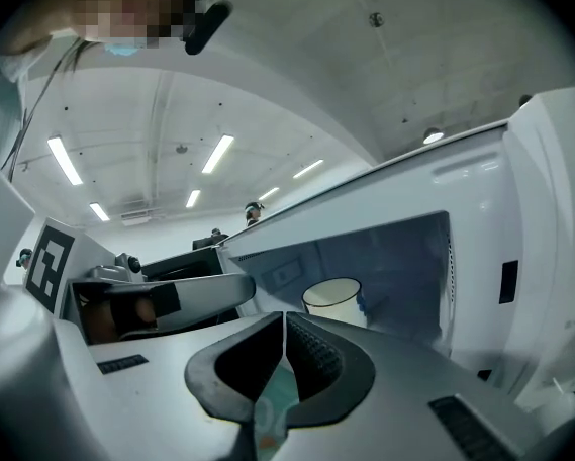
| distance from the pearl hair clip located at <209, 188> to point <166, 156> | not in the image |
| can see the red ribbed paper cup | no |
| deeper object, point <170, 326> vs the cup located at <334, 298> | the cup located at <334, 298> |
